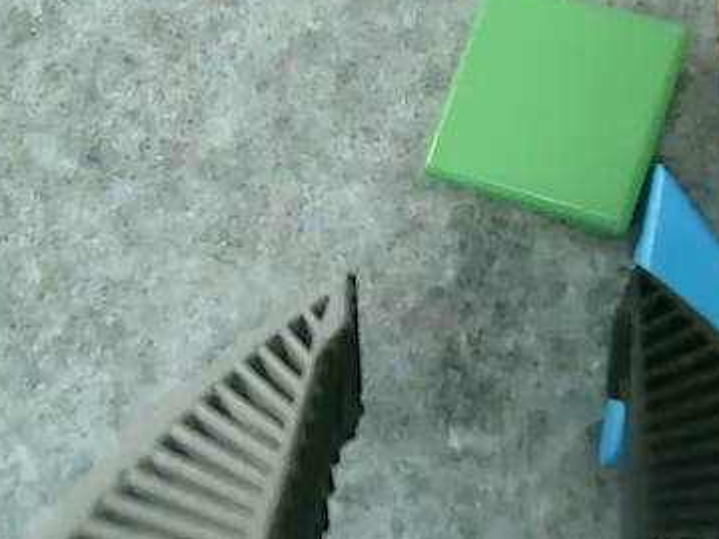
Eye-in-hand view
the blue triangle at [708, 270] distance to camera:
0.124 m.
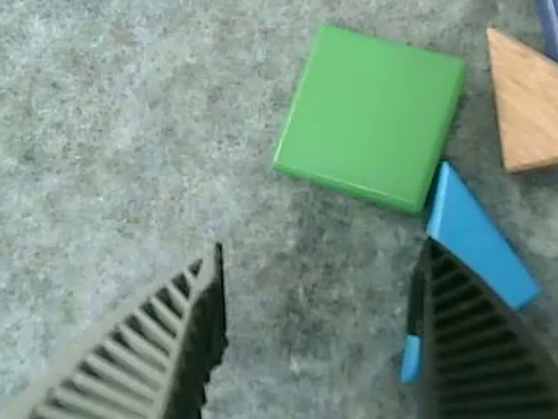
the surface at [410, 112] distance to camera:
0.134 m.
